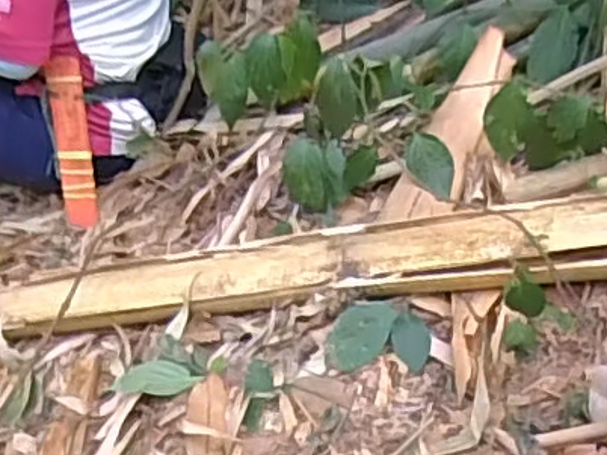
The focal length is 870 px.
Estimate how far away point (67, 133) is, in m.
1.220
